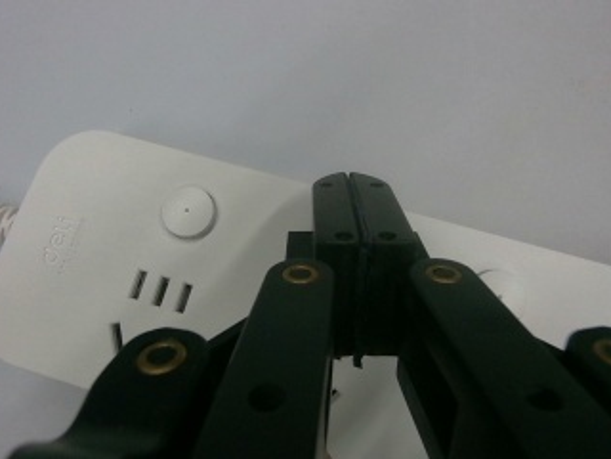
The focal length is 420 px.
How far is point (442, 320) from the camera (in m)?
0.07
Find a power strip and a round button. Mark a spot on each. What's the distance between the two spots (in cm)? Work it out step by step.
Power strip: pixel (92, 278), depth: about 11.0 cm
Round button: pixel (188, 209), depth: about 11.2 cm
Offset in the image plane: about 3.1 cm
Depth offset = 11.2 - 11.0 = 0.2 cm
Distance = sqrt(offset in the image plane^2 + depth offset^2) = sqrt(3.1^2 + 0.2^2) = 3.1 cm
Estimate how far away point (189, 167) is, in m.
0.12
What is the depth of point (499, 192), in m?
0.15
